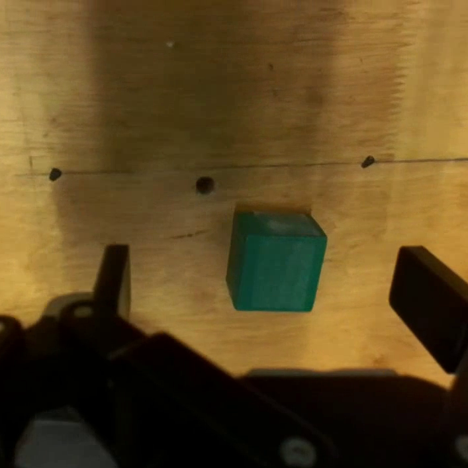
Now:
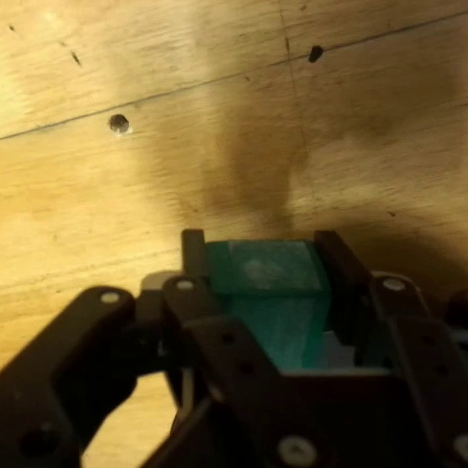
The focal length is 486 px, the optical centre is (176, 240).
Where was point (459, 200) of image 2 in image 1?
[168, 311]
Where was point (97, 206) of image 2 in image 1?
out of view
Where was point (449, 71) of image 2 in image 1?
[160, 210]
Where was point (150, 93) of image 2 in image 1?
out of view
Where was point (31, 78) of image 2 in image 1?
out of view
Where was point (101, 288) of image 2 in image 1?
on the gripper
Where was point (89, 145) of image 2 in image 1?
out of view
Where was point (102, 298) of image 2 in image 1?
on the gripper
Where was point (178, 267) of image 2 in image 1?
out of view
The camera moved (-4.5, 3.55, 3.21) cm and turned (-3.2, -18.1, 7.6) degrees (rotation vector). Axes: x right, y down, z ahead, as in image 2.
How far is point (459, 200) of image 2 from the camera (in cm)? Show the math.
Same point in image 1: (168, 311)
Lens distortion: small
With the camera's turn undone = (168, 311) rotated by (3.2, 18.1, -7.6) degrees = (333, 276)
Parallax in x = 333 - 459 = -126 px
Pixels from centre = 333 - 176 = 157 px
Depth = (focal length · move right - pixels from centre · move ahead) / parallax = (486 · (-4.5) - 157 · 3.21) / (-126) = (-2187 - 503.97) / (-126) = -2690.97 / (-126) = 21.4 cm
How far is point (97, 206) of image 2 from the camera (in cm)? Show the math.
Same point in image 1: out of view, so can't triangulate
Depth ≈ 24.7 cm
